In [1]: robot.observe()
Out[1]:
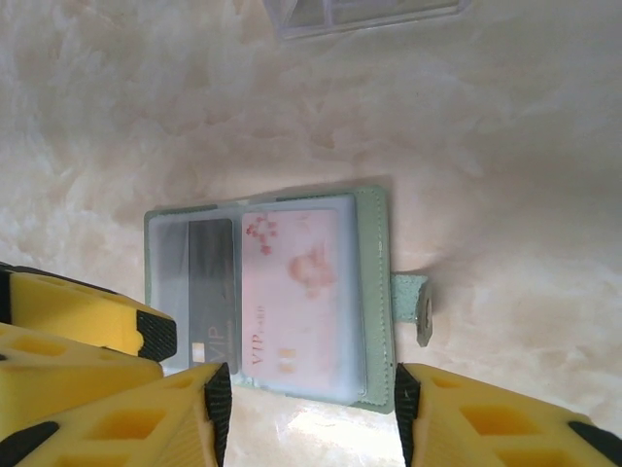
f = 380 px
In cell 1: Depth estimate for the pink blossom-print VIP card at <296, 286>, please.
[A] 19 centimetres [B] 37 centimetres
[A]
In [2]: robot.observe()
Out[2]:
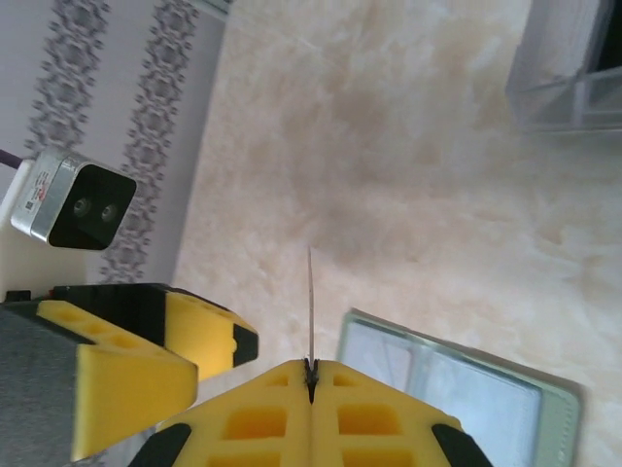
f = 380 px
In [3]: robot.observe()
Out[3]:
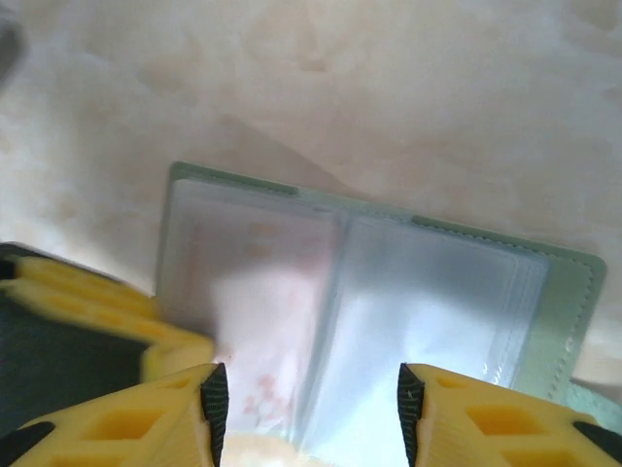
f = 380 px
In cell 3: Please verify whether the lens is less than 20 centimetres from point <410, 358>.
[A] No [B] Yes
[B]
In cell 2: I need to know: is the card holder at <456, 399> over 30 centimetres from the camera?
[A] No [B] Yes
[A]
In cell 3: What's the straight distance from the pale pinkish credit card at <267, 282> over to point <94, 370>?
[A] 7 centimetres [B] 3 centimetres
[A]
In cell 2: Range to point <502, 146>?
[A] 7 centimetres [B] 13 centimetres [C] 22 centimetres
[C]
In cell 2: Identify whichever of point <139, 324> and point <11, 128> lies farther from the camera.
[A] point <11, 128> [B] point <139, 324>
[A]
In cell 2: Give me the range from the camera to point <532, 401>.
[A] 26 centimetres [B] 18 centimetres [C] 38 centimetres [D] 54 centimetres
[B]
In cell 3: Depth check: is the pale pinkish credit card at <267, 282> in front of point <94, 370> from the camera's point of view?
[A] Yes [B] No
[B]
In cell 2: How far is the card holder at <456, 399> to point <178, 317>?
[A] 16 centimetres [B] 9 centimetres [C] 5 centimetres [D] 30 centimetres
[A]
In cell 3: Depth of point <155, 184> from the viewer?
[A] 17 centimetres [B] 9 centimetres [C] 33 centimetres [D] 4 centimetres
[A]
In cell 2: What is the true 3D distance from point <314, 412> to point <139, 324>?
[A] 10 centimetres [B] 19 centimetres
[B]
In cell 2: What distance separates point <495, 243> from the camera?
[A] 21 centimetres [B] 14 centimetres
[A]
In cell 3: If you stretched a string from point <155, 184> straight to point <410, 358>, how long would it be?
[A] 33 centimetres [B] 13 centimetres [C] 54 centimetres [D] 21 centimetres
[B]
